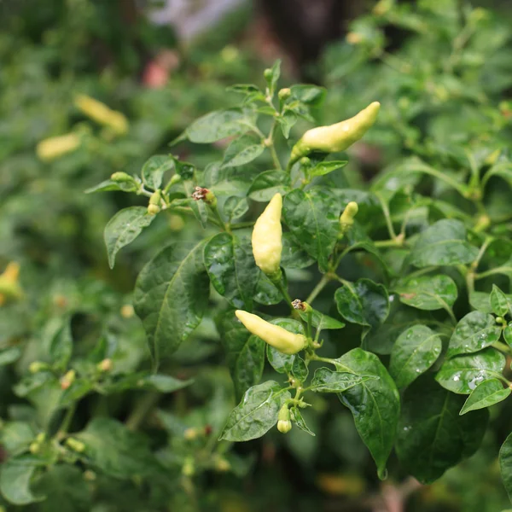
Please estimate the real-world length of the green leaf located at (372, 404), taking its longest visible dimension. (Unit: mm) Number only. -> 52
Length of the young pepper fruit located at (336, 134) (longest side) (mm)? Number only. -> 43
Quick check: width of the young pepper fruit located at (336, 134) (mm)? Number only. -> 12
